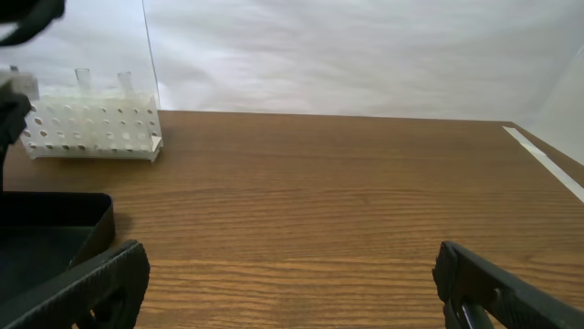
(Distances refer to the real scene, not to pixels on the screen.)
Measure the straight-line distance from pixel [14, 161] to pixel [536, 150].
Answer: 0.872 meters
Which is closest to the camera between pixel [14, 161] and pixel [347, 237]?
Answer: pixel [347, 237]
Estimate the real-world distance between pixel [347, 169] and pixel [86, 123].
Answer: 0.380 meters
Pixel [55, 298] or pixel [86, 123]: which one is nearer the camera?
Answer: pixel [55, 298]
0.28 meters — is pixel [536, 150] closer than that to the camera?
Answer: no
